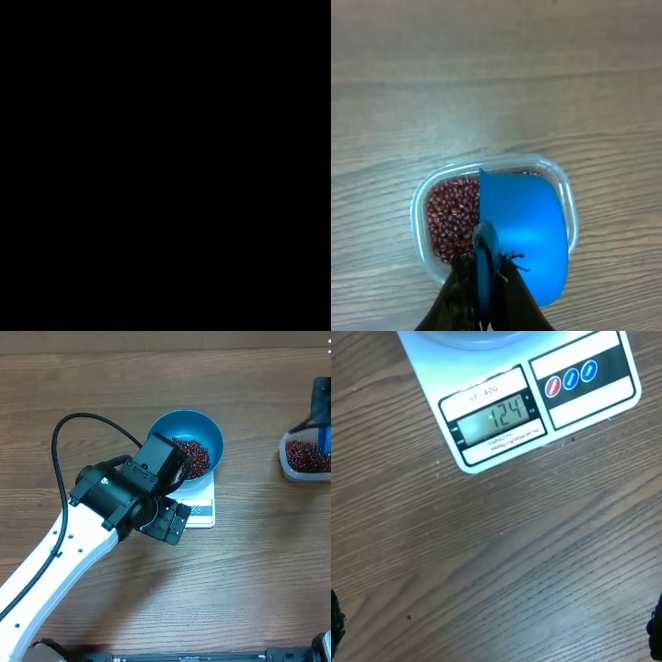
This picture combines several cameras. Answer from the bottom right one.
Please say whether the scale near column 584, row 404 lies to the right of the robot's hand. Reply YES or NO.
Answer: YES
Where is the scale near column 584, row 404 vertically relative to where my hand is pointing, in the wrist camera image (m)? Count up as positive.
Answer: +0.021
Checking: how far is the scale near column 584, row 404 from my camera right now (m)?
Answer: 0.253
